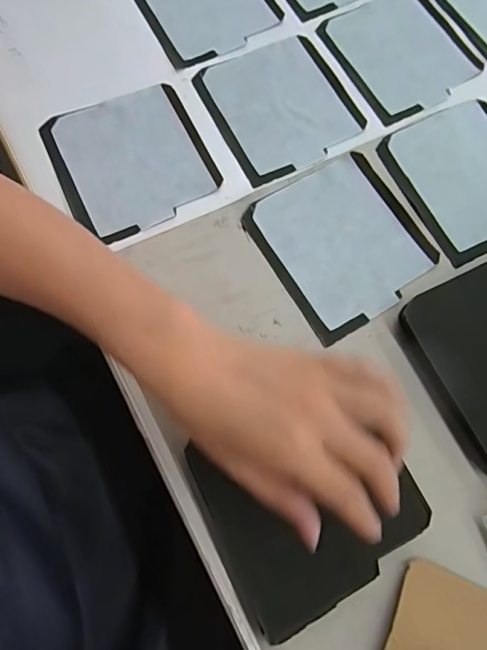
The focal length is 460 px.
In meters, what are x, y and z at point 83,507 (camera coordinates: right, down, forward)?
(-0.145, 0.164, 0.422)

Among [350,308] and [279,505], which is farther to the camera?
[350,308]

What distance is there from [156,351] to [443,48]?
1.397ft

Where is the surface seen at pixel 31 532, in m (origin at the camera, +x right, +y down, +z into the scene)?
(-0.142, 0.138, 0.314)

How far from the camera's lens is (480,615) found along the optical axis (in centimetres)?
31.1

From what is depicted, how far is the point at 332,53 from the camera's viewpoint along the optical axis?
1.458 feet

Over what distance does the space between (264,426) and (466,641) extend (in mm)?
212

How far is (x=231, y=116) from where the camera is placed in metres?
0.411

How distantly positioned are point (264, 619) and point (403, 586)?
0.095 m

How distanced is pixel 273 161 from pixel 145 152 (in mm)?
113

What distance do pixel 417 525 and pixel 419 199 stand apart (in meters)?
0.264

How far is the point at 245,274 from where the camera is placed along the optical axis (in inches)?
14.75

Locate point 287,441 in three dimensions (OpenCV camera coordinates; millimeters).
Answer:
(23, 60, 239)

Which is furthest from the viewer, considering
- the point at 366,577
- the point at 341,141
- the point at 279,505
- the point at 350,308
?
the point at 341,141

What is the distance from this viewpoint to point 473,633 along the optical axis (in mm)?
305

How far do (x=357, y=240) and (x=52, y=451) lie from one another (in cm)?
32.6

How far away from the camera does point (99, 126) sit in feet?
1.328

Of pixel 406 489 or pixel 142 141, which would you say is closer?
pixel 406 489

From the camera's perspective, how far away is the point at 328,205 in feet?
1.274

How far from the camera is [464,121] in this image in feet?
1.376

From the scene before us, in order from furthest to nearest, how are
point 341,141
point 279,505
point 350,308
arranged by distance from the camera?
point 341,141, point 350,308, point 279,505

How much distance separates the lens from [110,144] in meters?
0.399
